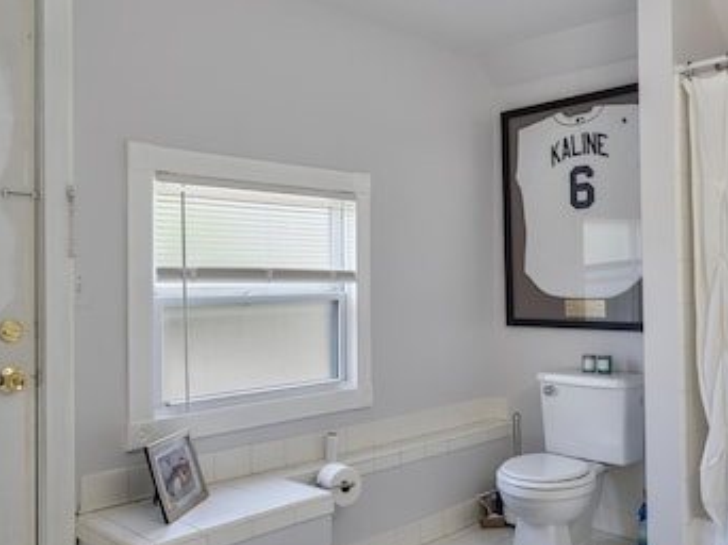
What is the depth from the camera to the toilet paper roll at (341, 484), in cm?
271.3
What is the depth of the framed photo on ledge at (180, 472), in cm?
223.8
